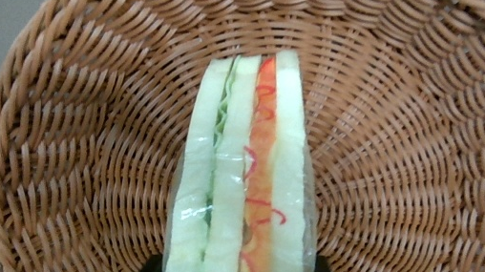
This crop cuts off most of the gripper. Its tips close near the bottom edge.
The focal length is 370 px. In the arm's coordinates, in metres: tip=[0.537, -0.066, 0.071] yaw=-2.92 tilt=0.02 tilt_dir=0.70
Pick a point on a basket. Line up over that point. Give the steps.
Basket: at (438, 86)
Spot straight below the gripper: (240, 271)
Gap right in the image ~ 0.105 m
Gap up in the image ~ 0.079 m
Image right, in the arm's axes = (cos(yaw), sin(yaw)) = (cos(-2.92), sin(-2.92)) = (-0.976, -0.220)
Image up, in the arm's axes = (-sin(yaw), cos(yaw)) = (0.220, -0.976)
Move = gap right * image right + gap up * image up = 0.105 * (-0.976, -0.220) + 0.079 * (0.220, -0.976) = (-0.085, -0.100) m
Target = tip + move = (0.537, -0.066) + (-0.085, -0.100) = (0.452, -0.166) m
Length of the move = sqrt((-0.085)**2 + (-0.100)**2) = 0.131 m
Lined up before moving (within 0.02 m)? 0.131 >= 0.02, so no
